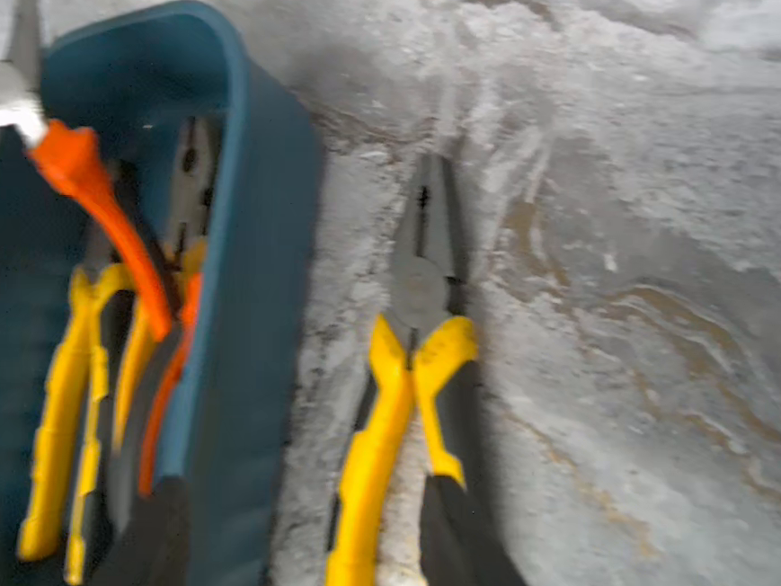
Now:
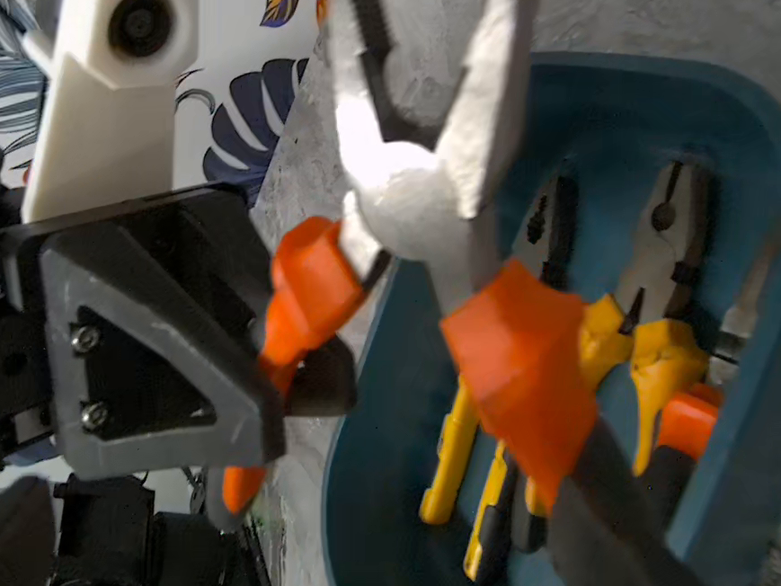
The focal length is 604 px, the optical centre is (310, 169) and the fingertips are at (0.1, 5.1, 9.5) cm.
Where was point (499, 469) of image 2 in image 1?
[90, 449]
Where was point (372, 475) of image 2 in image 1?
out of view
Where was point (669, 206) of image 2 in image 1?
[192, 150]
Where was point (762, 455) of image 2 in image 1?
[255, 292]
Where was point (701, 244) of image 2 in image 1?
[214, 169]
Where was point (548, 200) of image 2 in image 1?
[118, 183]
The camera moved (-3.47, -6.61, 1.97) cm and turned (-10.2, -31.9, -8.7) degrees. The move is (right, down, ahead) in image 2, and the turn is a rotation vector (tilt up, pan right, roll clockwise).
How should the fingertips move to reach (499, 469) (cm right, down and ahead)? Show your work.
Match in image 1: (90, 449)
Lens distortion: small
Corrected for the turn = (90, 449) rotated by (10.2, 31.9, 8.7) degrees = (411, 307)
Disparity in y = 307 - 469 = -162 px
Pixels from centre = 307 - 169 = 138 px
Depth = (focal length · move down - pixels from centre · move ahead) / disparity = (604 · (-6.61) - 138 · 1.97) / (-162) = (-3992.44 - 271.86) / (-162) = -4264.3 / (-162) = 26.3 cm
Right of the camera ≈ 8.3 cm
Down from the camera ≈ 12.2 cm
Offset = (right, down, depth) - fingertips = (8.3, 12.2, 26.3) - (0.1, 5.1, 9.5) = (8.2, 7.1, 16.8) cm
Would closing now pinch that exact spot? no
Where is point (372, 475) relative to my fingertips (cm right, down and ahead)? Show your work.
Match in image 1: out of view, so can't triangulate
Estimated depth ≈ 31.5 cm
Right of the camera ≈ 3.3 cm
Down from the camera ≈ 14.9 cm
Offset = (right, down, depth) - fingertips = (3.3, 14.9, 31.5) - (0.1, 5.1, 9.5) = (3.2, 9.8, 22.0) cm
Would closing now pinch that exact spot? no
